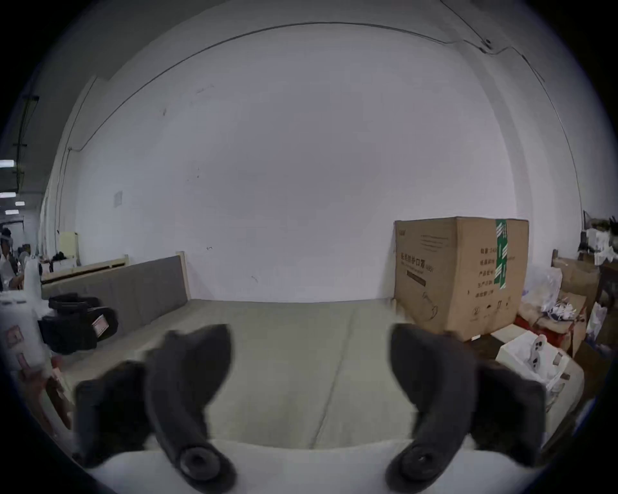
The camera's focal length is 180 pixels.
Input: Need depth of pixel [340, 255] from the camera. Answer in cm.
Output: Around 111.7 cm.
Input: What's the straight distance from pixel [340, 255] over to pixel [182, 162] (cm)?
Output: Around 141.8 cm.
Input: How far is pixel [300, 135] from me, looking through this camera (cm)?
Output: Around 105.1 cm.
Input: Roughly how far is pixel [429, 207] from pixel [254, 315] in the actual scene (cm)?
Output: Around 129.3 cm.
